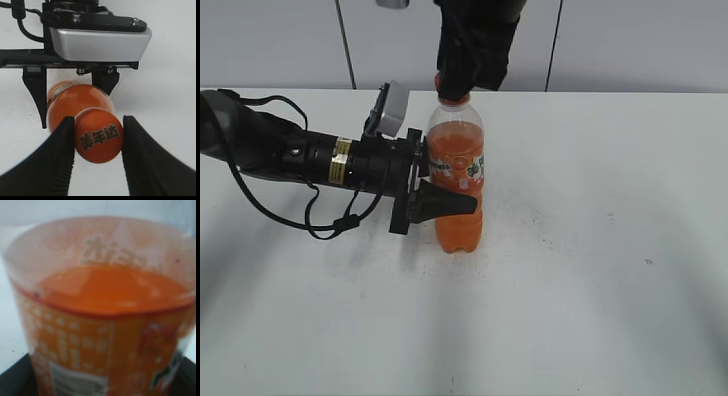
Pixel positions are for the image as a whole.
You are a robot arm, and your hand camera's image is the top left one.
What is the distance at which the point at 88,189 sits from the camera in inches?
14.38

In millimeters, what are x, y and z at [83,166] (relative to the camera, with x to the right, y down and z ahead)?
(-26, 119, 359)

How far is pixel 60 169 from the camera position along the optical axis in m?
0.080

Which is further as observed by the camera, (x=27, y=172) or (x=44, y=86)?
(x=44, y=86)

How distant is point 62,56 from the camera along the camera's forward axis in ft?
0.513

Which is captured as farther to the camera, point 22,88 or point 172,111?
point 172,111

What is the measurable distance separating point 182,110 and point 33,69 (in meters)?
0.296

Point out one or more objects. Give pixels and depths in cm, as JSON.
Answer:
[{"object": "orange cap", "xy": [99, 136], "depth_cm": 11.0}]

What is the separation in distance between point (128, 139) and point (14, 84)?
10.71 inches

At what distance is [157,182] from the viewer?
0.201ft

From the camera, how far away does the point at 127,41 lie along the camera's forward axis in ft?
0.501

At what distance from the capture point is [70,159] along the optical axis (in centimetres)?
10.3

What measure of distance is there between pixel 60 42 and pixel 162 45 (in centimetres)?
27.6

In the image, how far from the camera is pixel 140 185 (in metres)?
0.079

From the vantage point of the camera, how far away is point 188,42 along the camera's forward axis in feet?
1.252

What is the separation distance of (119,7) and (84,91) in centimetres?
23.9

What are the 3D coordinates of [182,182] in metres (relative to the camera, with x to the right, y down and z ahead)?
(0.025, 0.025, 0.061)

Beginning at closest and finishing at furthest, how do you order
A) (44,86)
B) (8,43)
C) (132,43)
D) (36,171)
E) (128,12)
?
(36,171) → (132,43) → (44,86) → (8,43) → (128,12)
